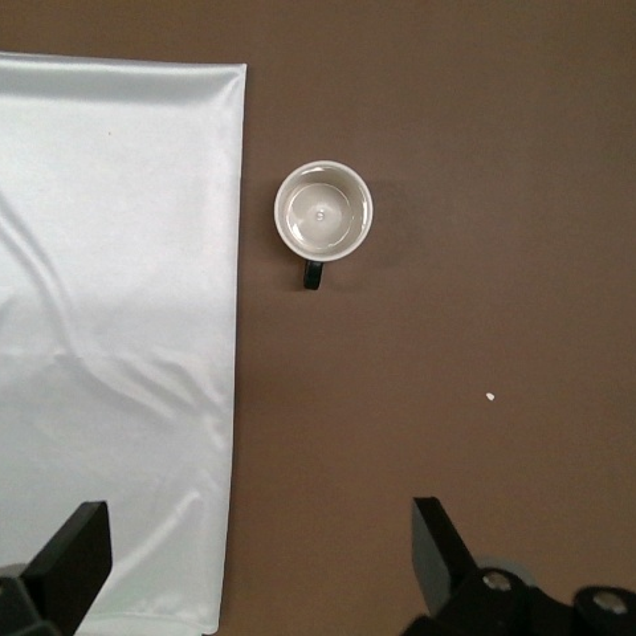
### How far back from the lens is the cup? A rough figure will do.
567 mm

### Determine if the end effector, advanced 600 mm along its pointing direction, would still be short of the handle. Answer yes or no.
No

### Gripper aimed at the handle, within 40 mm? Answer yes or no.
No

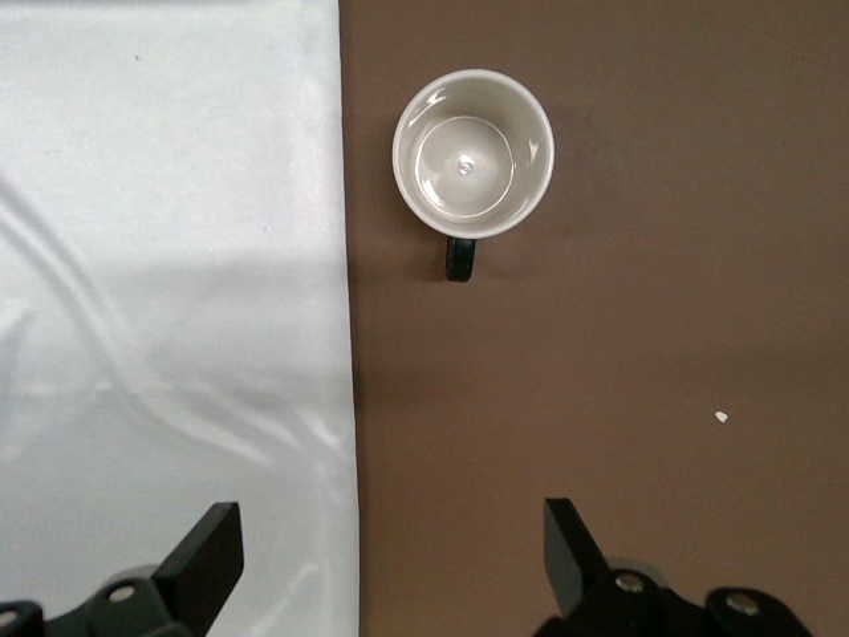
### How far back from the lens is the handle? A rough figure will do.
348 mm

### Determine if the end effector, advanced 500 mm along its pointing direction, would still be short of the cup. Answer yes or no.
No

